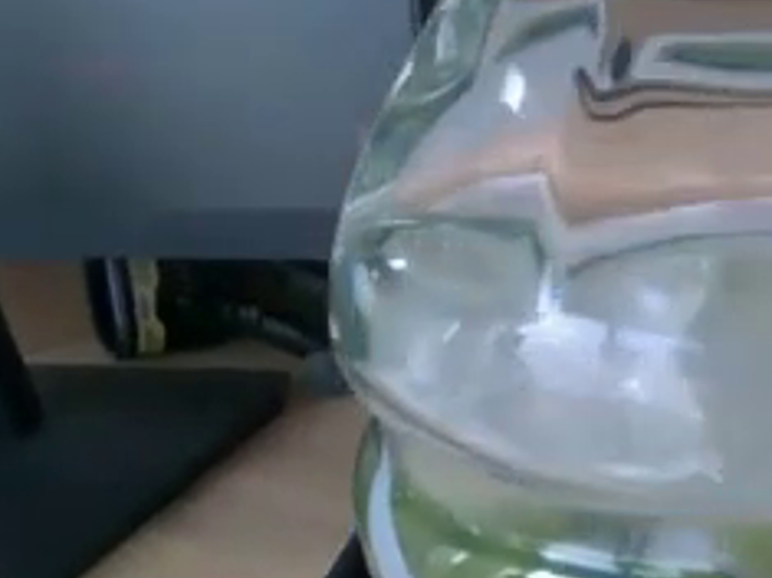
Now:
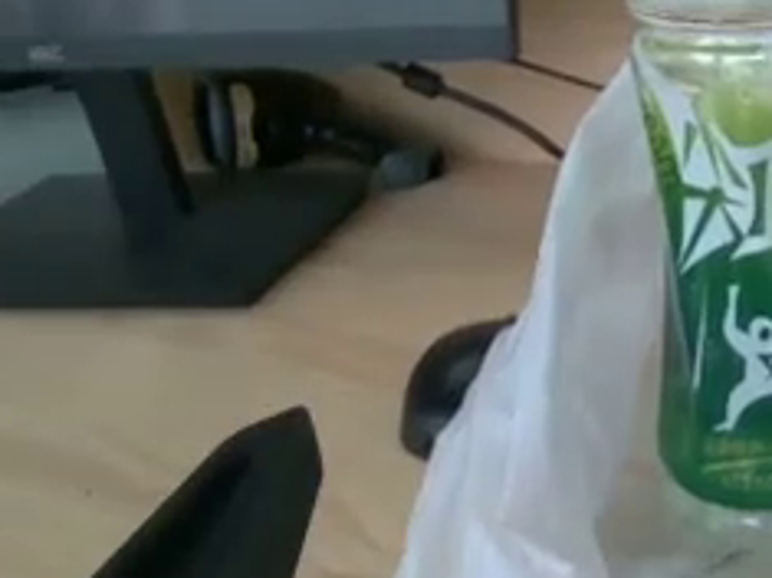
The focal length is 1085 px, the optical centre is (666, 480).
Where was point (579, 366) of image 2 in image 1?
out of view
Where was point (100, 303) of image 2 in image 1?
out of view
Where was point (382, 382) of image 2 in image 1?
out of view
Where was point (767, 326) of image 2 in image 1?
out of view
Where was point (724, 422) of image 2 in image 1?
out of view
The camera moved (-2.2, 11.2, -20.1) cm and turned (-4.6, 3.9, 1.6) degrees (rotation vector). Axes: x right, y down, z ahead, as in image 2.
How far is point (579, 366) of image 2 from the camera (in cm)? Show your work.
Match in image 1: out of view, so can't triangulate
Depth by eye ≈ 33.6 cm
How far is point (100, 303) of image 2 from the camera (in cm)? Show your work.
Match in image 1: out of view, so can't triangulate
Depth by eye ≈ 55.9 cm
